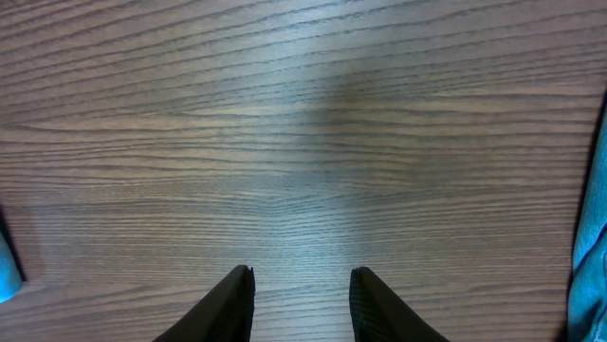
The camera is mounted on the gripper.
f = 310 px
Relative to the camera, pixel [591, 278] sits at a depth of 0.24m.
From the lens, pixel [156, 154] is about 0.25m away.
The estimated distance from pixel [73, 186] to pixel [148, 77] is 0.13m.
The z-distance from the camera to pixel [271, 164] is 0.24m.
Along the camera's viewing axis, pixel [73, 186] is 0.26m out.
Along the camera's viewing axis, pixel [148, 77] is 0.22m out.
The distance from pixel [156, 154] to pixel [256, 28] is 0.13m.
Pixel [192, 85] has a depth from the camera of 0.22m.
